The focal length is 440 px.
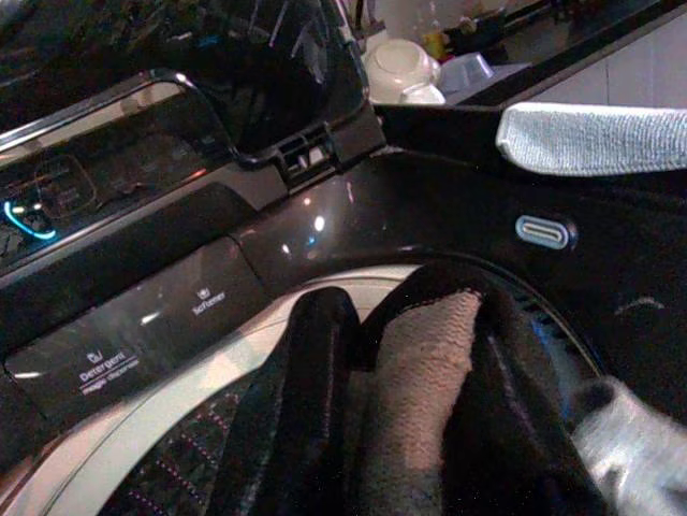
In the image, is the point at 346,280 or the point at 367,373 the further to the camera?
the point at 346,280

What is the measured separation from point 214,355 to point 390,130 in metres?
0.282

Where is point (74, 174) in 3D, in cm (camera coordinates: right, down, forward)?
(-22.4, -6.9, 35.4)

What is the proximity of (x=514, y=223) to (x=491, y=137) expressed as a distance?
0.062m

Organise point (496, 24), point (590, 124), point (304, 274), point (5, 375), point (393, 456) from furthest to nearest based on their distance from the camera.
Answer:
1. point (496, 24)
2. point (304, 274)
3. point (5, 375)
4. point (590, 124)
5. point (393, 456)

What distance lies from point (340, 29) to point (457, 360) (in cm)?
38.9

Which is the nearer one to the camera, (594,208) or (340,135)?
(594,208)

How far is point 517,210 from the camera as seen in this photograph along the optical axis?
30.0 cm

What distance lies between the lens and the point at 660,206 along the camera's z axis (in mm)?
209

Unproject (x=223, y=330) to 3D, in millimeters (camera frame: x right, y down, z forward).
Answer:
(-118, 68, 413)

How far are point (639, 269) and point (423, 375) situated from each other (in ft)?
0.713

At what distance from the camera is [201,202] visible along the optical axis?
0.377 m

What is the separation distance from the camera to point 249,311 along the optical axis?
42.5 cm

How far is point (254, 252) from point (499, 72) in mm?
646

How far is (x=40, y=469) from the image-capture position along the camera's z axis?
1.178 ft

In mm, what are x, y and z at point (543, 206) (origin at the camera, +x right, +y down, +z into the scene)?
(125, -33, 277)

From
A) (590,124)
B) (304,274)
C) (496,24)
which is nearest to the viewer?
(590,124)

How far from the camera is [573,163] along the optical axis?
9.11 inches

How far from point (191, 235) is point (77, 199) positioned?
0.305ft

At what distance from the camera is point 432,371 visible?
6.5 centimetres

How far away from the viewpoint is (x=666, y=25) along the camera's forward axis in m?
0.843

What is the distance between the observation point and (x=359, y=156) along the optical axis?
427 mm

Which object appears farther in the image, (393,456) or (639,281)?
(639,281)
